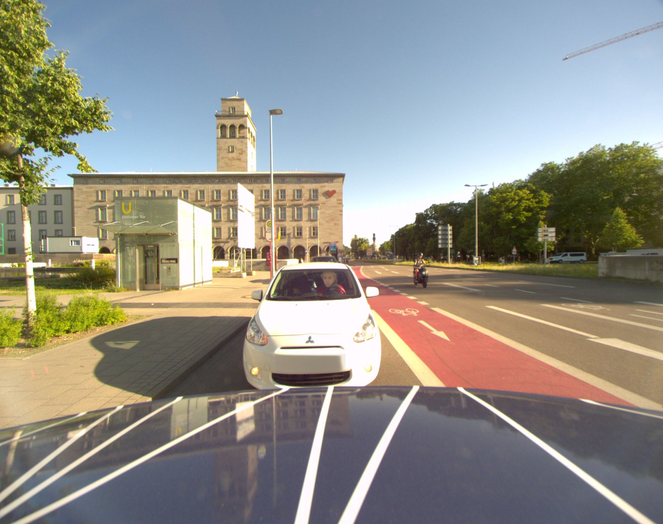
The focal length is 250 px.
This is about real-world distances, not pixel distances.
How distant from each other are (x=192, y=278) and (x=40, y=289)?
6.49m

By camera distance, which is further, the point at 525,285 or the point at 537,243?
the point at 537,243

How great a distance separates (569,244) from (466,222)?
1540 inches

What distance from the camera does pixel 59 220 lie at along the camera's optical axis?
58.6 m

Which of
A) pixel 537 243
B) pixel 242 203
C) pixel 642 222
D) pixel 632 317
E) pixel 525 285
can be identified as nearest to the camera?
pixel 632 317

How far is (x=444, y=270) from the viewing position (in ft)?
82.6

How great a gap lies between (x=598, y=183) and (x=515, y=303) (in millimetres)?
71386

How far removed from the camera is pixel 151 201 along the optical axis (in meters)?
11.2

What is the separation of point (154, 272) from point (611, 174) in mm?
79852

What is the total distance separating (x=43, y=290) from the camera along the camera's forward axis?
454 inches

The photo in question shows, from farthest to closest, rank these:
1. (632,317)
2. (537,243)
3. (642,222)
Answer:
(642,222), (537,243), (632,317)

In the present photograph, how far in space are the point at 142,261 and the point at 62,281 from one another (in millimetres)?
7412

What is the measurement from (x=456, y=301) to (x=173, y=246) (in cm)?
1190

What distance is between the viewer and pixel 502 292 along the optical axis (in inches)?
412

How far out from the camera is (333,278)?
4144 millimetres

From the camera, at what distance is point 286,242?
5590 cm

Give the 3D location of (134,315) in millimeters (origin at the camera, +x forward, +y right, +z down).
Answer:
(6982, -5452, 1488)

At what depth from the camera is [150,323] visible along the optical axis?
6.33 meters

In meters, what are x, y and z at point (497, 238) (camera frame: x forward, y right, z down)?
(51.87, 34.22, -4.86)

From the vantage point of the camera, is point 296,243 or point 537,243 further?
point 296,243

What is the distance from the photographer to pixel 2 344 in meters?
4.04

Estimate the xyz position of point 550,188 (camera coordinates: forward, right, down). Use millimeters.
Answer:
(53221, 46358, -15629)
